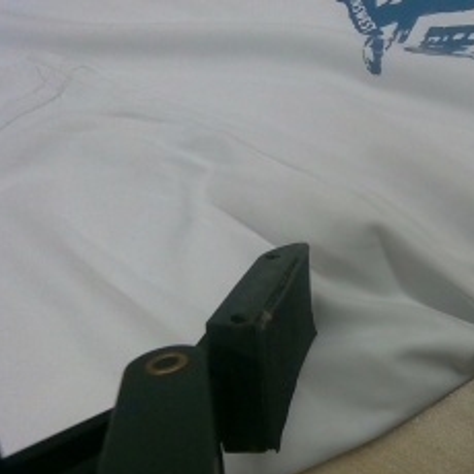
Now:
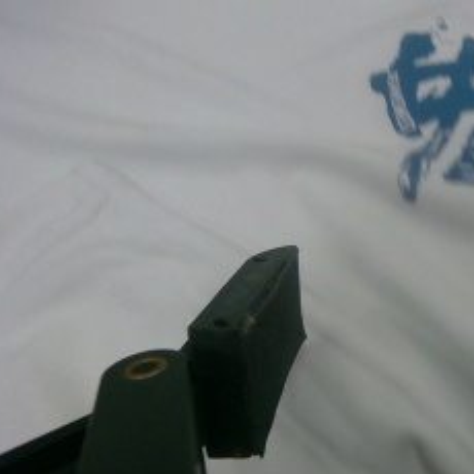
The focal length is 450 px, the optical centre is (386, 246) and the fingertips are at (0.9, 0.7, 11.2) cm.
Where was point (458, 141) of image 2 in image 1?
[416, 35]
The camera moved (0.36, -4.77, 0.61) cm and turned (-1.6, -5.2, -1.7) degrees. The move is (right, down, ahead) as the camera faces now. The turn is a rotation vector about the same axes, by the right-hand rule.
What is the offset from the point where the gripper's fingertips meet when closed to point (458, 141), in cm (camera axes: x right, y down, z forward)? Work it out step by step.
In image 1: (416, 35)
Lens distortion: small
Corrected for the turn = (416, 35) rotated by (1.6, 5.2, 1.7) degrees = (465, 19)
Disparity in y = 19 - 141 = -122 px
Pixels from centre = 19 - 246 = -227 px
Depth = (focal length * move down - pixels from centre * move ahead) / disparity = (450 * (-4.77) - (-227) * 0.61) / (-122) = (-2146.5 - (-138.47)) / (-122) = -2008.03 / (-122) = 16.5 cm
Right of the camera = (x - centre x) * depth / focal length = (458 - 386) * 16.5 / 450 = 2.6 cm
Down from the camera = (y - centre y) * depth / focal length = (141 - 246) * 16.5 / 450 = -3.9 cm
From the fingertips = (right, down, depth) - fingertips = (2.6, -3.9, 16.5) - (0.9, 0.7, 11.2) = (1.7, -4.6, 5.3) cm
Between the fingers? no
